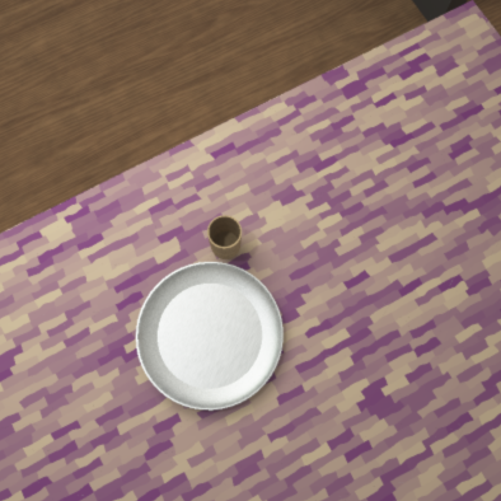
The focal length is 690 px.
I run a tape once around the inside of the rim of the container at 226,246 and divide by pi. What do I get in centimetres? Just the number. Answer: 5
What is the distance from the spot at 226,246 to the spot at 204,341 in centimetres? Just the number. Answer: 17
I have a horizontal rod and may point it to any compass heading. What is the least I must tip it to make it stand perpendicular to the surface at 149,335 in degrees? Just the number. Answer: 72
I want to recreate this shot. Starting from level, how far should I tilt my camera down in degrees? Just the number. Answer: 75
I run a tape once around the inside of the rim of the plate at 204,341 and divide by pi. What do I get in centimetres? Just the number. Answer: 24
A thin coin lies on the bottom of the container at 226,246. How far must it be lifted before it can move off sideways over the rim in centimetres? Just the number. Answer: 8
